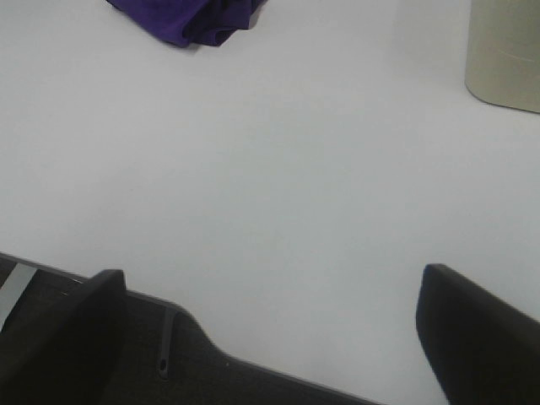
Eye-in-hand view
what's the forward distance to the beige bin at (504, 51) from the fingertips along the gripper's pointing direction

About 12.4 inches.

sideways + vertical offset from gripper axis to the beige bin at (504, 51)

9.0 inches to the right and 1.9 inches up.

